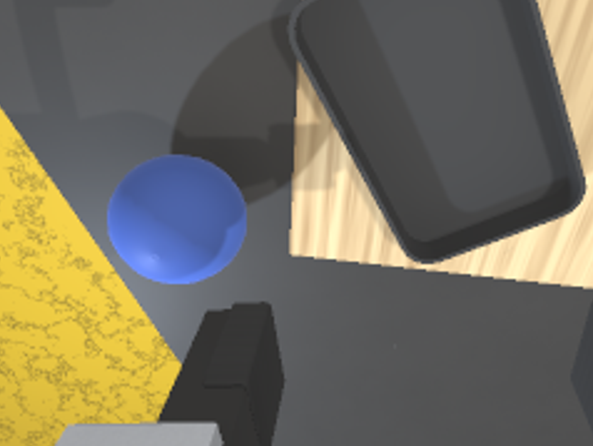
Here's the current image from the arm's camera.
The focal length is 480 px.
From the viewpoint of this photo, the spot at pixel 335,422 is 39 cm away.
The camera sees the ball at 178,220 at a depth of 23 cm.
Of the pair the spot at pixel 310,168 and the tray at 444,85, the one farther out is the spot at pixel 310,168.
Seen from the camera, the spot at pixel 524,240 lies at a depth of 27 cm.
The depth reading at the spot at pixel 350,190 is 28 cm.
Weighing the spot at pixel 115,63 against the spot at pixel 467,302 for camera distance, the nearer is the spot at pixel 115,63.
